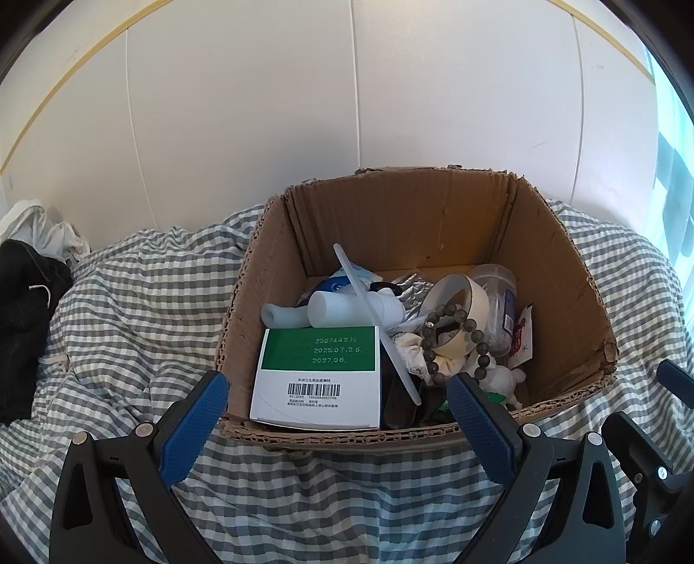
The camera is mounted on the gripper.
Is pixel [302, 143] located more distant from the camera compared to pixel [374, 176]?
yes
depth from camera for pixel [509, 326]
In m, please.
about 0.209 m
When you look at this photo, can you tell me which of the two, pixel [479, 376] or pixel [315, 197], is positioned farther away from the camera that took it?
pixel [315, 197]
How far from the camera would you say pixel [547, 277] is? In m, please.
about 0.181 m
What distance is pixel [165, 126] from the camera at? In m, please.
about 0.277 m
